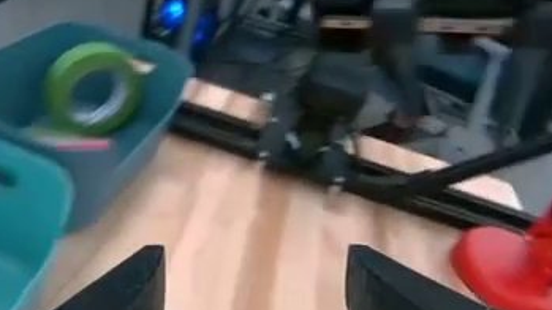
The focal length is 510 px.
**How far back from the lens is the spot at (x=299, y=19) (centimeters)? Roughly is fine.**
326 cm

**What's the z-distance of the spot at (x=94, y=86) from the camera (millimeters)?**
652 mm

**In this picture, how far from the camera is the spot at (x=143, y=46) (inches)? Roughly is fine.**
26 in

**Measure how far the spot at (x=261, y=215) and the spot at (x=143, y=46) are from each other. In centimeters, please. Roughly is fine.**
26 cm

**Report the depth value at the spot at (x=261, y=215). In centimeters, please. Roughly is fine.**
62 cm

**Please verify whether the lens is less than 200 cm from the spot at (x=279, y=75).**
No

